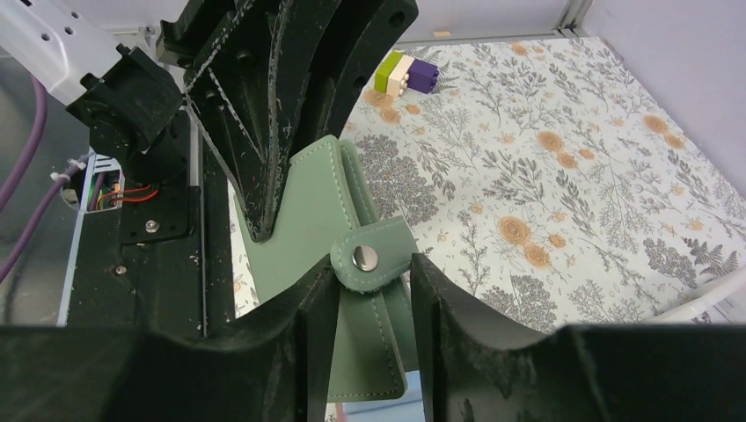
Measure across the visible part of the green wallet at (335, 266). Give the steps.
Physical size ≈ 9.0 cm
Opposite edges: (285, 191), (407, 371)
Size in pixels = sqrt((407 - 285)^2 + (371 - 191)^2) = 217 px
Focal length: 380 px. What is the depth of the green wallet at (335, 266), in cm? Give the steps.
Distance = focal length * physical size / size in pixels = 380 * 9.0 / 217 = 15.8 cm
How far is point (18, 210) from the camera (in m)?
0.42
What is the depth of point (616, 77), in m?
0.67
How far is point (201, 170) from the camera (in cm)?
47.5
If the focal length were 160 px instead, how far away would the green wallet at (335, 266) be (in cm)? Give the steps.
Distance = focal length * physical size / size in pixels = 160 * 9.0 / 217 = 6.6 cm
